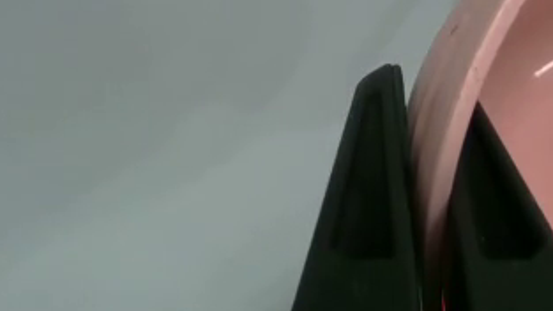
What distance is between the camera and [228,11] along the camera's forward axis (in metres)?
0.184

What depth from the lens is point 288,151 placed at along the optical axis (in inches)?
11.08

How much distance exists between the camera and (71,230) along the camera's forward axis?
230mm

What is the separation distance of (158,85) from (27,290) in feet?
0.348

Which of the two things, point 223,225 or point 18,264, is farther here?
point 223,225

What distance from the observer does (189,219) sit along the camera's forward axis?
0.278m

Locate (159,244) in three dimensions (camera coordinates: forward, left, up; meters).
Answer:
(0.280, 0.051, -0.041)

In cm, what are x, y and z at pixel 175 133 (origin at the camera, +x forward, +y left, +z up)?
(21.9, 3.5, 0.8)

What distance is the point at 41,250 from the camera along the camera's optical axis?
0.749 feet

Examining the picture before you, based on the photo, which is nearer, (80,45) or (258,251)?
(80,45)

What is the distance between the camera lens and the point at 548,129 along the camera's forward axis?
0.150 metres

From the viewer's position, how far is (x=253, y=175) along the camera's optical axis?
28.0 cm

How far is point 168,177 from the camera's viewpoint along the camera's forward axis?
24.0cm

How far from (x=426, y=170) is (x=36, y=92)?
12.1 centimetres

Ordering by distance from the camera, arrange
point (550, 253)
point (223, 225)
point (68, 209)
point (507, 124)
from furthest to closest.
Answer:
1. point (223, 225)
2. point (68, 209)
3. point (507, 124)
4. point (550, 253)

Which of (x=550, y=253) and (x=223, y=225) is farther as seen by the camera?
(x=223, y=225)

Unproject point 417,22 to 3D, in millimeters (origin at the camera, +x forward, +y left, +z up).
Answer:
(259, -65, 61)

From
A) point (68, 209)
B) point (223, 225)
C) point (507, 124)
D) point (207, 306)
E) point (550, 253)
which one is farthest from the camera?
point (207, 306)

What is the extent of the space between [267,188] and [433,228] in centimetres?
21.8

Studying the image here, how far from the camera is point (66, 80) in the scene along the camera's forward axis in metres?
0.171

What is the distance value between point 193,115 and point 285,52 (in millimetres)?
41

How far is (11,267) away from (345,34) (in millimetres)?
150
